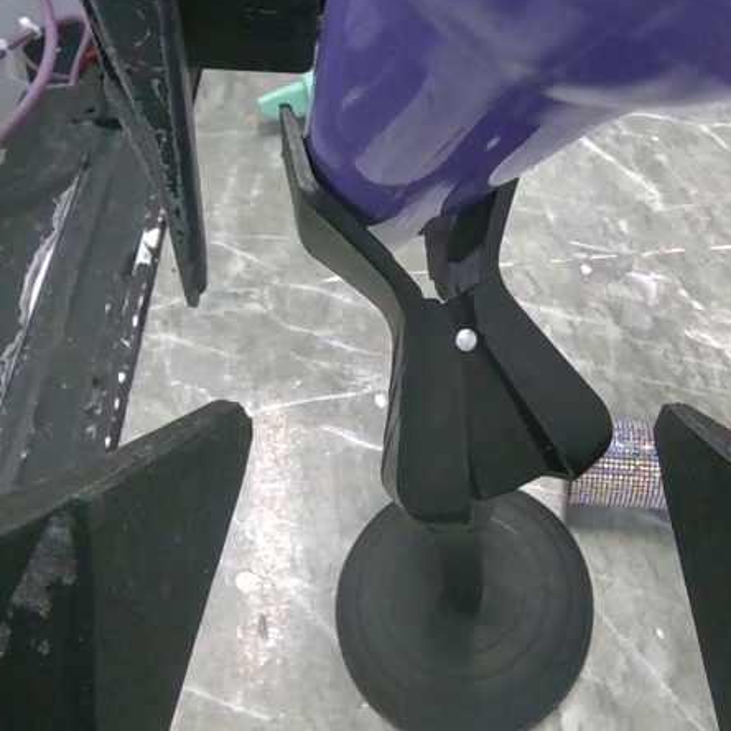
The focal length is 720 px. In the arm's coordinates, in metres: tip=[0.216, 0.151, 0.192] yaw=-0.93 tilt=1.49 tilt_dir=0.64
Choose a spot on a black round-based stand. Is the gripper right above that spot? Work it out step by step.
Black round-based stand: pixel (463, 606)
Going straight down, the gripper lands at: (449, 446)
Error right in the image ≈ -0.004 m
Error up in the image ≈ 0.011 m, ignoring height (the point only appears below the landing spot because of the viewpoint)
Image right, in the arm's axes = (cos(yaw), sin(yaw)) = (cos(-0.93), sin(-0.93)) = (0.598, -0.802)
Image up, in the arm's axes = (-sin(yaw), cos(yaw)) = (0.802, 0.598)
Move = error right × image right + error up × image up = -0.004 × (0.598, -0.802) + 0.011 × (0.802, 0.598) = (0.006, 0.010) m
New position = tip + move = (0.216, 0.151) + (0.006, 0.010) = (0.222, 0.161) m
Length of the move = √(0.006² + 0.010²) = 0.012 m
Lined up (within 0.02 m)? 0.012 < 0.02, so yes
